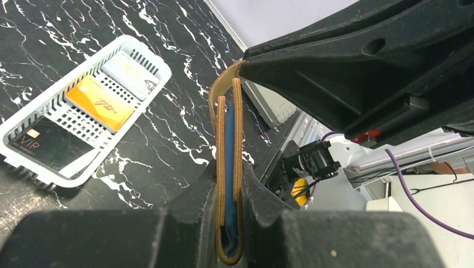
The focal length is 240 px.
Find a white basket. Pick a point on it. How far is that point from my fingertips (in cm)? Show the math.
Where the fingertips would meet: pixel (228, 165), depth ≈ 14.9 cm
White basket: pixel (146, 51), depth ≈ 44.0 cm
Forward = object depth − fingertip depth = 44.0 − 14.9 = 29.1 cm
Right of the fingertips ≈ -15.5 cm
Down from the fingertips ≈ -17.3 cm
Distance = √(forward² + right² + down²) = √(29.1² + (-15.5)² + (-17.3)²) = 37.2 cm
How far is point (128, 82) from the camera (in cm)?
41.9
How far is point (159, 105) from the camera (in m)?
0.459
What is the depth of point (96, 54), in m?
0.364
